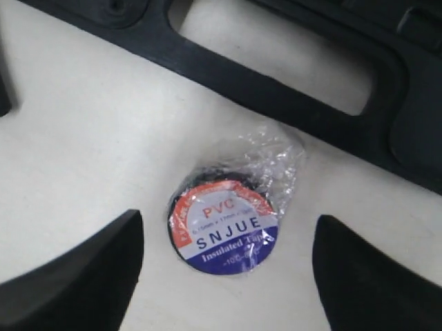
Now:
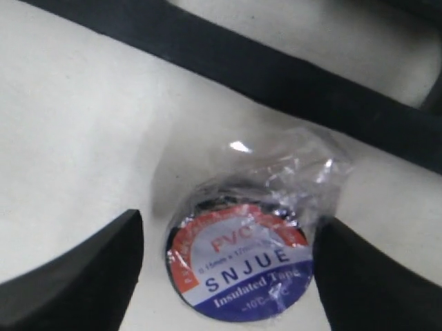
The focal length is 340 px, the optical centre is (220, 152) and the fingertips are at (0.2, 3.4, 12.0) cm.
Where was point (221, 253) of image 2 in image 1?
[210, 219]
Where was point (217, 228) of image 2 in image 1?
[209, 198]
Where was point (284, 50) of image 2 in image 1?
[257, 70]
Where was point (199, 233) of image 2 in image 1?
[195, 201]
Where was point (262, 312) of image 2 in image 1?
[238, 267]
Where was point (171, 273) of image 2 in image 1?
[171, 232]
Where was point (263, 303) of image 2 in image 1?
[239, 260]
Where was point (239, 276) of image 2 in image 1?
[223, 237]
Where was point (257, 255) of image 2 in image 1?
[237, 222]
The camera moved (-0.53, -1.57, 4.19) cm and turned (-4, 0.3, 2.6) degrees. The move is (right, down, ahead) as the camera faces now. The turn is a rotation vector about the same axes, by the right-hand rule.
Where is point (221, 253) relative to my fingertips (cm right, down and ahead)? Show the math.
Same point in image 1: (210, 219)
Lens distortion: small
Without the rotation = (210, 219) rotated by (4, -0.3, -2.6) degrees = (211, 195)
Shift in y = 195 − 253 = -58 px
Pixels from centre = 195 − 152 = 43 px
Depth = (focal length × move down − pixels from centre × move ahead) ÷ shift = (340 × (-1.57) − 43 × 4.19) ÷ (-58) = (-533.8 − 180.17) ÷ (-58) = -713.97 ÷ (-58) = 12.3 cm
Right of the camera = (x − centre x) × depth ÷ focal length = (221 − 220) × 12.3 ÷ 340 = 0.0 cm
Down from the camera = (y − centre y) × depth ÷ focal length = (253 − 152) × 12.3 ÷ 340 = 3.7 cm
Offset = (right, down, depth) − fingertips = (0.0, 3.7, 12.3) − (0.2, 3.4, 12.0) = (-0.2, 0.3, 0.3) cm
Between the fingers? yes
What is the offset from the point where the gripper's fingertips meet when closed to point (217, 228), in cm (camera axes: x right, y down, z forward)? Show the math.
Same point in image 1: (209, 198)
Lens distortion: small
Without the rotation = (209, 198) rotated by (4, -0.3, -2.6) degrees = (209, 175)
Shift in y = 175 − 228 = -53 px
Pixels from centre = 175 − 152 = 23 px
Depth = (focal length × move down − pixels from centre × move ahead) ÷ shift = (340 × (-1.57) − 23 × 4.19) ÷ (-53) = (-533.8 − 96.37) ÷ (-53) = -630.17 ÷ (-53) = 11.9 cm
Right of the camera = (x − centre x) × depth ÷ focal length = (217 − 220) × 11.9 ÷ 340 = -0.1 cm
Down from the camera = (y − centre y) × depth ÷ focal length = (228 − 152) × 11.9 ÷ 340 = 2.7 cm
Offset = (right, down, depth) − fingertips = (-0.1, 2.7, 11.9) − (0.2, 3.4, 12.0) = (-0.3, -0.7, -0.1) cm
Between the fingers? yes
